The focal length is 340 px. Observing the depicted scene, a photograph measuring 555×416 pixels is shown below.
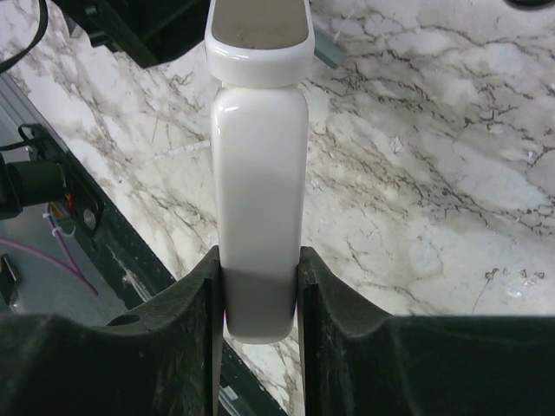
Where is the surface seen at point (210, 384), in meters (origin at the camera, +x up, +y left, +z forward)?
(-0.053, 0.021, 0.102)

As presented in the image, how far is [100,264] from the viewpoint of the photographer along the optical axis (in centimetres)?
50.2

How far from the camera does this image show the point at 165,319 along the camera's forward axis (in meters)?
0.073

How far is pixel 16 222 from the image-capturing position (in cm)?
66.8

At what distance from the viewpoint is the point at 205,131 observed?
32.2 centimetres

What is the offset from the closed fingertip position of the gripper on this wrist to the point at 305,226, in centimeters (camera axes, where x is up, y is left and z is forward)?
(0.4, -2.8, 13.0)

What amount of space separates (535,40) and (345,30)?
0.351ft

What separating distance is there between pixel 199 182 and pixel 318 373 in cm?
27.8

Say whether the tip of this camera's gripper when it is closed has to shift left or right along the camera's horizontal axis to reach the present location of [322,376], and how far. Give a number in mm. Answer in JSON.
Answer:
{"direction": "right", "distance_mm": 17}

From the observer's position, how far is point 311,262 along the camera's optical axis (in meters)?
0.118

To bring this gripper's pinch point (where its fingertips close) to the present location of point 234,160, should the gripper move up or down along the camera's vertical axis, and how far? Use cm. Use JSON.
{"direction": "up", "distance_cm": 3.2}

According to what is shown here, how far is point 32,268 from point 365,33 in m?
0.757

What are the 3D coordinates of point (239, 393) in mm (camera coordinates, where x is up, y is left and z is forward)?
(-206, 44, 381)

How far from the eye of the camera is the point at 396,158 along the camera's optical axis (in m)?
0.226

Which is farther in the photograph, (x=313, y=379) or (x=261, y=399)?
(x=261, y=399)

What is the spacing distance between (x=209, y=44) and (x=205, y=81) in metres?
0.235

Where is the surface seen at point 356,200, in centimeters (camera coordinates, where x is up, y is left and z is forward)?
(0.7, -5.7, 24.9)

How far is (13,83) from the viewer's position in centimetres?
54.4

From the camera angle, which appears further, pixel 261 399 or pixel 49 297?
pixel 49 297

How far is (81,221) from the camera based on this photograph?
498mm

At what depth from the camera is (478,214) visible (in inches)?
8.08

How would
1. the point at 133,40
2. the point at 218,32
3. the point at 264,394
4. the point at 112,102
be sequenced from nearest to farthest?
1. the point at 218,32
2. the point at 133,40
3. the point at 264,394
4. the point at 112,102

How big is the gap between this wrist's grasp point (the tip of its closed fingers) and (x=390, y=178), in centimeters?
12.3

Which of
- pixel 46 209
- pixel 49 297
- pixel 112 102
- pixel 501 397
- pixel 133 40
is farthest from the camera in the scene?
pixel 49 297

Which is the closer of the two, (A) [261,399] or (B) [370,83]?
(B) [370,83]

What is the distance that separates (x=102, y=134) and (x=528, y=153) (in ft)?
1.431

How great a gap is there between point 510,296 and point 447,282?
35 millimetres
